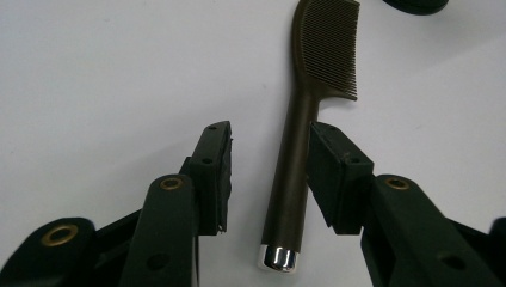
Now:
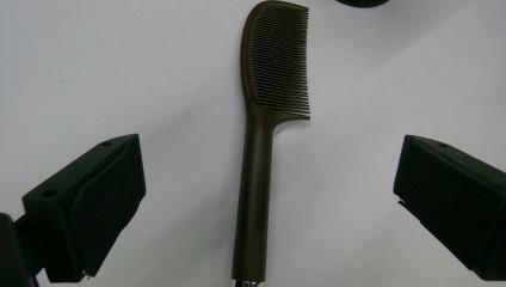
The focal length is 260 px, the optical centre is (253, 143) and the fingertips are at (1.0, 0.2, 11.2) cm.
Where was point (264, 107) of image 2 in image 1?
[312, 77]
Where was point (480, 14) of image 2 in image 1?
out of view
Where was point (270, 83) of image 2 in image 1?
[319, 58]
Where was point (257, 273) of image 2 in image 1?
[291, 240]
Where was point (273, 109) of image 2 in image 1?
[321, 82]
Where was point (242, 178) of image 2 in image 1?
[284, 143]
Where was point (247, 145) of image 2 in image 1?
[293, 109]
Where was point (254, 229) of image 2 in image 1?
[294, 192]
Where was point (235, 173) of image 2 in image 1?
[274, 139]
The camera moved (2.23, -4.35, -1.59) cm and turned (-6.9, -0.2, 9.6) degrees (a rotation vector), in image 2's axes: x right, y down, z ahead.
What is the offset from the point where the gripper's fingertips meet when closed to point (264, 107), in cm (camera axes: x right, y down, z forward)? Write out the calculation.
Same point in image 1: (312, 77)
Lens distortion: small
Corrected for the turn = (312, 77) rotated by (6.9, 0.2, -9.6) degrees = (300, 33)
Disparity in y = 33 - 107 = -74 px
Pixels from centre = 33 - 143 = -110 px
Depth = (focal length · move down - pixels from centre · move ahead) / disparity = (260 · (-4.35) - (-110) · (-1.59)) / (-74) = (-1131 - 174.9) / (-74) = -1305.9 / (-74) = 17.6 cm
Right of the camera = (x - centre x) · depth / focal length = (264 - 253) · 17.6 / 260 = 0.7 cm
Down from the camera = (y - centre y) · depth / focal length = (107 - 143) · 17.6 / 260 = -2.4 cm
Offset = (right, down, depth) - fingertips = (0.7, -2.4, 17.6) - (1.0, 0.2, 11.2) = (-0.3, -2.6, 6.4) cm
Is that point where the fingertips would close? no
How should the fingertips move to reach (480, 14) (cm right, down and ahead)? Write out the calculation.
Same point in image 1: out of view, so can't triangulate
Depth ≈ 23.5 cm
Right of the camera ≈ 20.7 cm
Down from the camera ≈ -11.7 cm
Offset = (right, down, depth) - fingertips = (20.7, -11.7, 23.5) - (1.0, 0.2, 11.2) = (19.7, -11.9, 12.3) cm
Is that point where the fingertips would close? no
